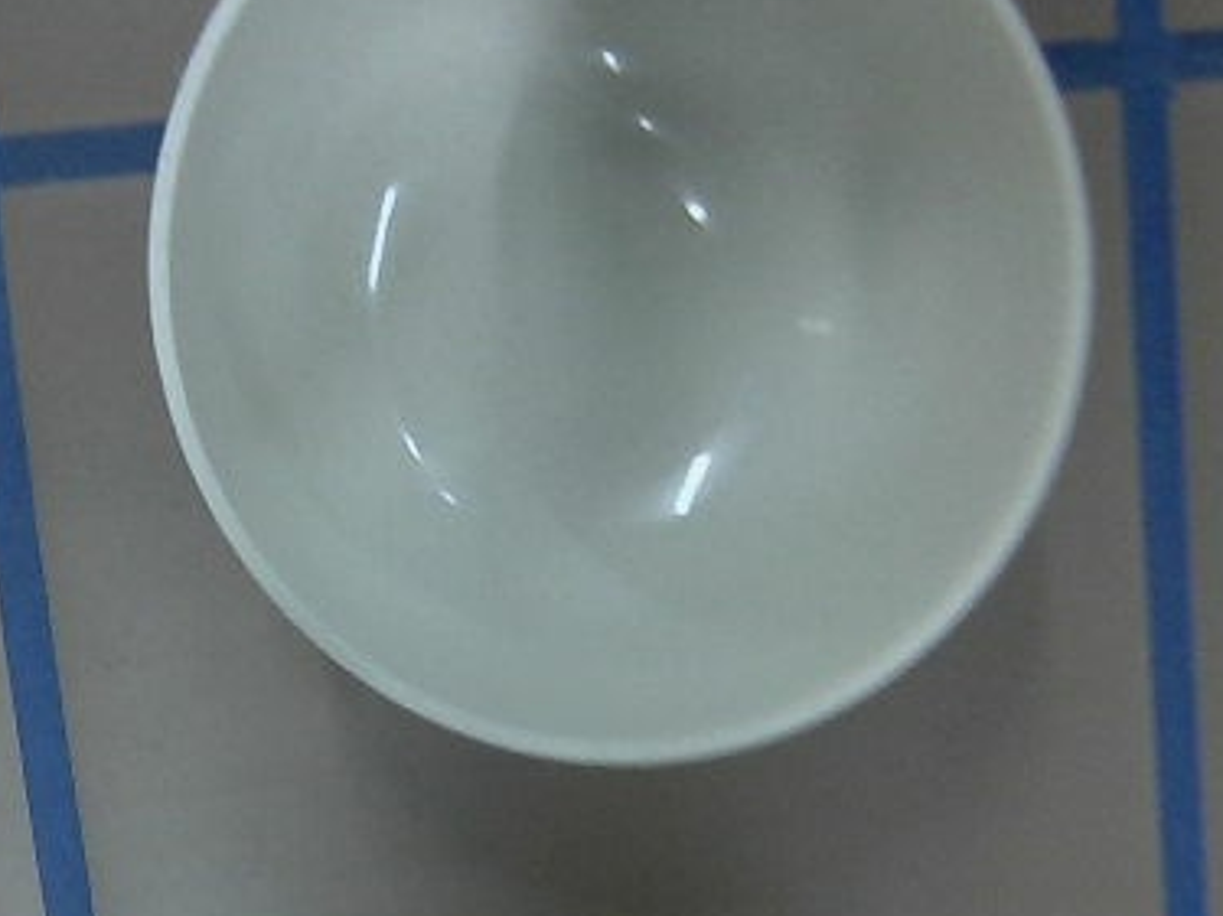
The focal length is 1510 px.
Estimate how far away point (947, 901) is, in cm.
32.8
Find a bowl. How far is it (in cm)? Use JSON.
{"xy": [621, 259], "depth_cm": 30.9}
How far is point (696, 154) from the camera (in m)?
0.306
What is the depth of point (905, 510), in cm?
27.0
